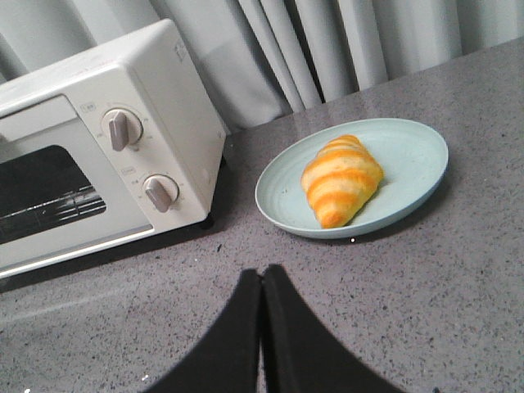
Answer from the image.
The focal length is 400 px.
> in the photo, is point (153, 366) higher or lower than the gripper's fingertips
In the photo, point (153, 366) appears lower than the gripper's fingertips.
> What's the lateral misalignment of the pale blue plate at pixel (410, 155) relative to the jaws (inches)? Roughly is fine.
6 inches to the right.
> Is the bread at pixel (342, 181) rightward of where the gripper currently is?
Yes.
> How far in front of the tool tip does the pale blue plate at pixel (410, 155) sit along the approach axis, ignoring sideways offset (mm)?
315 millimetres in the pointing direction.
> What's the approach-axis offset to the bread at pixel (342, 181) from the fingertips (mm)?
The bread at pixel (342, 181) is 258 millimetres ahead.
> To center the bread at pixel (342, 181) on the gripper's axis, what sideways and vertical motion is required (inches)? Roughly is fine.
You'd move 3 inches to the right and 2 inches down.
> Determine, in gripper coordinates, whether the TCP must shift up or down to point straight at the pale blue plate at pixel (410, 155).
It's down.
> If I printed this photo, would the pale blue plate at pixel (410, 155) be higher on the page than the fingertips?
Yes.
